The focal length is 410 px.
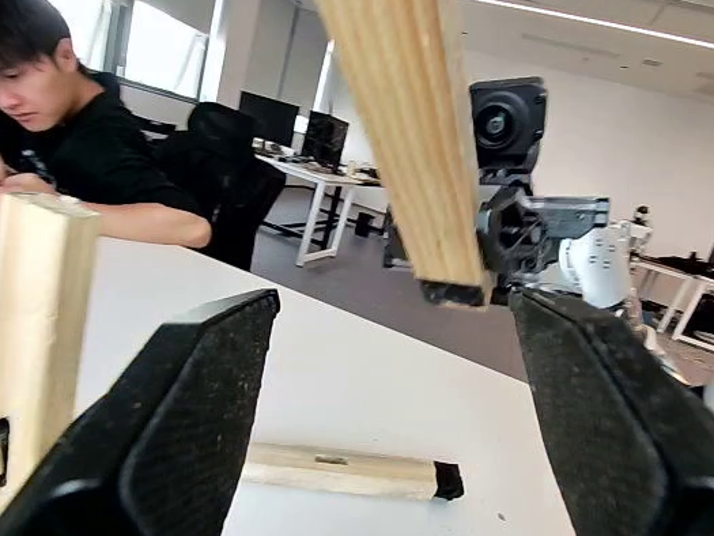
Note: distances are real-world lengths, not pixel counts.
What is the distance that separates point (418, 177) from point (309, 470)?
1.003ft

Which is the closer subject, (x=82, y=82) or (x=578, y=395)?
(x=578, y=395)

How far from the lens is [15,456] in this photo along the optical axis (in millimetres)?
180

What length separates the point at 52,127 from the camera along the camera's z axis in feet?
2.871

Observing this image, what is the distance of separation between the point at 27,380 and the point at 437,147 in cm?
18.8

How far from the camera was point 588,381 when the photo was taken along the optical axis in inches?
2.45

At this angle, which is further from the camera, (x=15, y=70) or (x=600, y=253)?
(x=15, y=70)

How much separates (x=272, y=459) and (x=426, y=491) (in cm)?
13.2

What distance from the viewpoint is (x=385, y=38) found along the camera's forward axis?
0.084 metres

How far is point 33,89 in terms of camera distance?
0.804m

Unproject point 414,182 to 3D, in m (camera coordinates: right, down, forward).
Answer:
(0.015, -0.022, 0.105)

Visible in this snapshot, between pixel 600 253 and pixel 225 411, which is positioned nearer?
pixel 225 411

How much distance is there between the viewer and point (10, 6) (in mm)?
748

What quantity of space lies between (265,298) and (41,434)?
151 mm

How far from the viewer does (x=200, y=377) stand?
6.6 centimetres

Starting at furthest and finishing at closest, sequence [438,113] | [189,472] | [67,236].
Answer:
[67,236] → [438,113] → [189,472]

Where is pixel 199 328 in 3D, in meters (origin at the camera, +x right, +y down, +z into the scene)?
(-0.027, 0.010, 0.071)

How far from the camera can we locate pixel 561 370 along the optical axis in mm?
72

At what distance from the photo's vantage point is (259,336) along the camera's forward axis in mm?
95

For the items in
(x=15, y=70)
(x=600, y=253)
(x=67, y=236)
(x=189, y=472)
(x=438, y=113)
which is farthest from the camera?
(x=15, y=70)

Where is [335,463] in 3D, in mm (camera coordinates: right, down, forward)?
(-18, 166, 350)

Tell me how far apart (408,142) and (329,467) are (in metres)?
0.316

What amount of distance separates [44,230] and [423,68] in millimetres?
158
